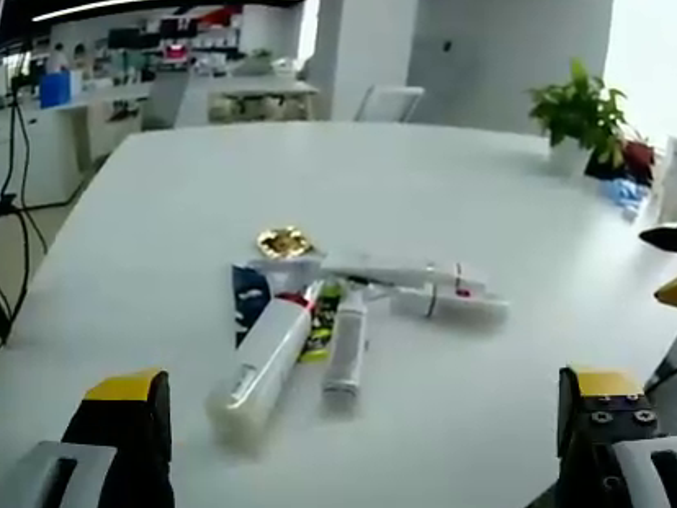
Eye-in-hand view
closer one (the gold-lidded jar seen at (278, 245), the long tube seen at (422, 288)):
long tube
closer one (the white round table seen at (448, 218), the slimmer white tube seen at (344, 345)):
slimmer white tube
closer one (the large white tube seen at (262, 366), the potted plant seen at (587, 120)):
large white tube
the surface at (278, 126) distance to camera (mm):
1051
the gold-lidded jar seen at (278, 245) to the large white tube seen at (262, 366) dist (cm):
22.3
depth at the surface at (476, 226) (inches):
21.4
